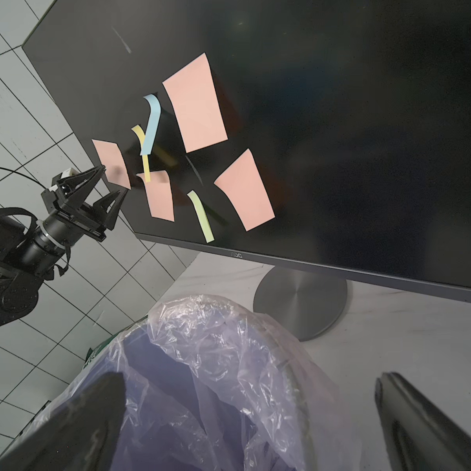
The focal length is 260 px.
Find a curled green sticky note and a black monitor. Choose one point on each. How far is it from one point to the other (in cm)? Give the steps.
Curled green sticky note: pixel (192, 195), depth ≈ 39.9 cm
Black monitor: pixel (384, 103), depth ≈ 19.3 cm
Gap in the image plane ≈ 18.9 cm
Depth gap = 39.9 − 19.3 = 20.6 cm
Total distance = √(gap in the image plane² + depth gap²) = √(18.9² + 20.6²) = 28.0 cm
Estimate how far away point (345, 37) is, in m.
0.184
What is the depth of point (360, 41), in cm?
18.0
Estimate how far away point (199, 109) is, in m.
0.295
